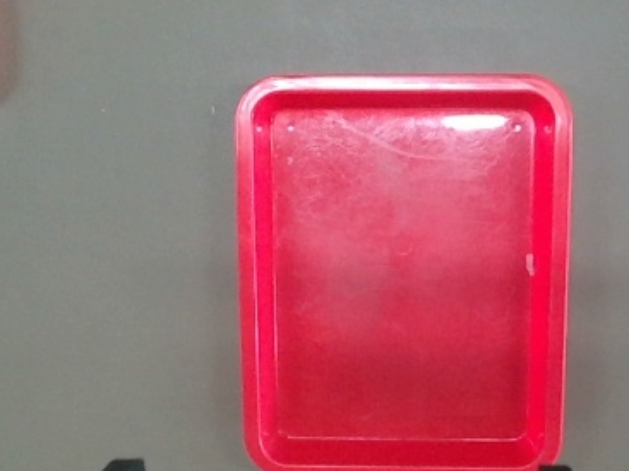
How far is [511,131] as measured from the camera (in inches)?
20.86

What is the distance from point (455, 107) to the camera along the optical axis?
1.748 ft

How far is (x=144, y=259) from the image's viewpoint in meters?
0.589

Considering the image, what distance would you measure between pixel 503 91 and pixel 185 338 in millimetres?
338

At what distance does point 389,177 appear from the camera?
1.801 feet

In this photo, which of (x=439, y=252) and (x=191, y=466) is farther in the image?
(x=191, y=466)

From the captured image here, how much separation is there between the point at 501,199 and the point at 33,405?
0.449 meters

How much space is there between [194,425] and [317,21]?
1.193ft

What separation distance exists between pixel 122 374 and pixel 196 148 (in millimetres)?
210

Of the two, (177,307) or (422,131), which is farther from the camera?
(177,307)

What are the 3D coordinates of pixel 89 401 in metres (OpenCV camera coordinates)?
(-0.197, 0.147, 0.611)

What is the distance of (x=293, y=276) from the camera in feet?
1.870

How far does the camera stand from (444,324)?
55.6 centimetres

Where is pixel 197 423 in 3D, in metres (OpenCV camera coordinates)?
(-0.101, 0.166, 0.599)

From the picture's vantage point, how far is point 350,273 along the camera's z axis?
56.3 centimetres

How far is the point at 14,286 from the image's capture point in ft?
1.996

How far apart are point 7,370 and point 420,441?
37.0cm

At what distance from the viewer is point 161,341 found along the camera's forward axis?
595mm

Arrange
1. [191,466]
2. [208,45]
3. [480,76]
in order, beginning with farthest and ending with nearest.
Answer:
1. [191,466]
2. [208,45]
3. [480,76]

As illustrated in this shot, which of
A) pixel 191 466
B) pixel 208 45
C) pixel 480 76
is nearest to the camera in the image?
pixel 480 76

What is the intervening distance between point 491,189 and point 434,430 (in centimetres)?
21.5

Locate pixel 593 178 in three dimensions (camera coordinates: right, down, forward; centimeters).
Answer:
(23.1, -4.7, 52.5)

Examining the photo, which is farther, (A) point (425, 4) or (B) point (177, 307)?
(B) point (177, 307)
